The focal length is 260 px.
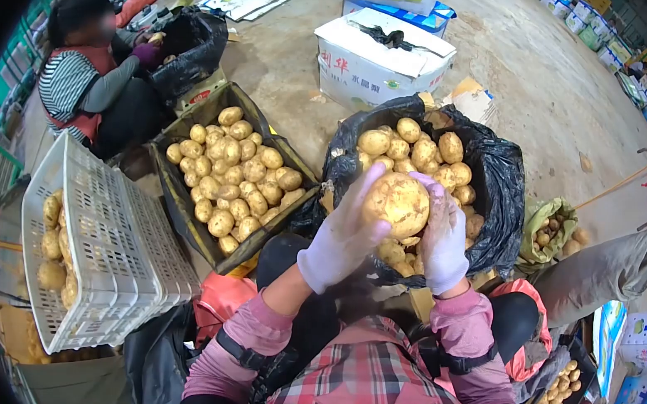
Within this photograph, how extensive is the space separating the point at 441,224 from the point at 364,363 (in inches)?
8.68

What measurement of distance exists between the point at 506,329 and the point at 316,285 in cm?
36.7

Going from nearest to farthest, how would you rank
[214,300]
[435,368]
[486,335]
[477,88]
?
[486,335] → [435,368] → [477,88] → [214,300]

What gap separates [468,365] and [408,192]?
25.9cm

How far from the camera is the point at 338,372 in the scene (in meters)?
0.280

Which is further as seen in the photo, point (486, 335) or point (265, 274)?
point (265, 274)

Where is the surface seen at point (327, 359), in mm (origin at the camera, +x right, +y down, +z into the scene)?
(-1, 260, 367)

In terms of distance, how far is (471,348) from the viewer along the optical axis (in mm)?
254

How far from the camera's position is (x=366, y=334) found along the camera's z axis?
0.401m

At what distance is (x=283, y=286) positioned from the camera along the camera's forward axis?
30.7 cm

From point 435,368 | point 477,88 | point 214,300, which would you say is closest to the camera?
point 435,368

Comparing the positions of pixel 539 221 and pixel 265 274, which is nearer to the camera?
pixel 265 274

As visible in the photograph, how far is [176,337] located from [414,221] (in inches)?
27.34

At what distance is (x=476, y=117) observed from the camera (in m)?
0.594

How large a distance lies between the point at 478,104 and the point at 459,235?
533 mm

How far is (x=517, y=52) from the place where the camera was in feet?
4.442

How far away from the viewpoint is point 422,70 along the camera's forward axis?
27.64 inches

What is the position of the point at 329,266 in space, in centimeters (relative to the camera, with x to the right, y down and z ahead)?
(0.6, 7.4, 28.8)

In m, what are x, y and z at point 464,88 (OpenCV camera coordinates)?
(0.403, -0.342, 0.616)

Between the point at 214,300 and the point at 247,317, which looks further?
the point at 214,300

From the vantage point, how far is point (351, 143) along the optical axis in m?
0.616

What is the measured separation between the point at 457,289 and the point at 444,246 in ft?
0.207

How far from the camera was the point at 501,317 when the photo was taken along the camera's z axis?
0.343m
